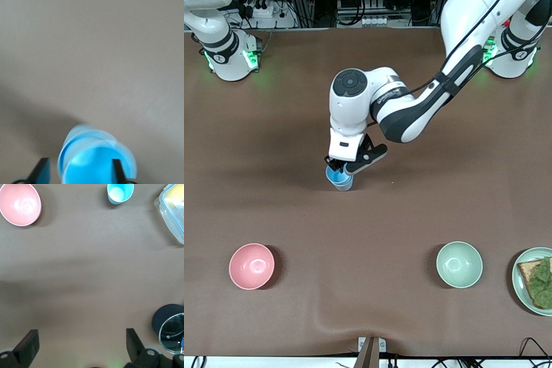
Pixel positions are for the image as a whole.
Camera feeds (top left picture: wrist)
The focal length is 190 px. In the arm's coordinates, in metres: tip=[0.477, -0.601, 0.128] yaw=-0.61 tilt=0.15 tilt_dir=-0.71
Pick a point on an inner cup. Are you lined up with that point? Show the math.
Inner cup: pixel (93, 179)
Spot straight below the gripper: (77, 159)
Offset right in the picture ~ 0.022 m
Offset up in the picture ~ -0.042 m
Picture right, in the arm's axes = (cos(yaw), sin(yaw)) = (cos(-0.61), sin(-0.61)) = (0.820, -0.573)
Picture up, in the arm's axes = (-sin(yaw), cos(yaw)) = (0.573, 0.820)
Move = offset right * picture right + offset up * picture up = 0.022 * (0.820, -0.573) + (-0.042) * (0.573, 0.820) = (-0.006, -0.047) m
New position = tip + move = (0.477, -0.601) + (-0.006, -0.047) = (0.471, -0.648) m
Distance to move = sqrt((-0.006)**2 + (-0.047)**2) = 0.047 m
Lined up (within 0.02 m)? 0.047 >= 0.02, so no
